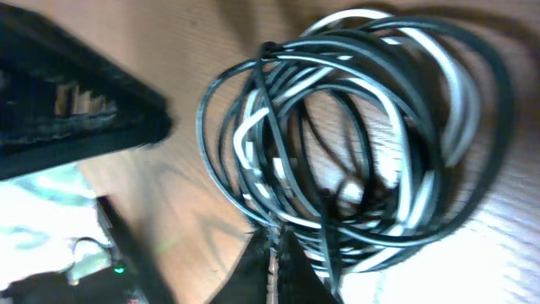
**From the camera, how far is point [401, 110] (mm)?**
Its depth is about 111 mm.

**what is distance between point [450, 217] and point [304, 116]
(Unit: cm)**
roughly 8.8 cm

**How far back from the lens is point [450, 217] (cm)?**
Looks like 11.5 cm.

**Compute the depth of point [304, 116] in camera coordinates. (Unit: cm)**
Estimated at 16.2 cm.

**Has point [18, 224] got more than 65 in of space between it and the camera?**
no

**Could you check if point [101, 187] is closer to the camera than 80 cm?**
yes

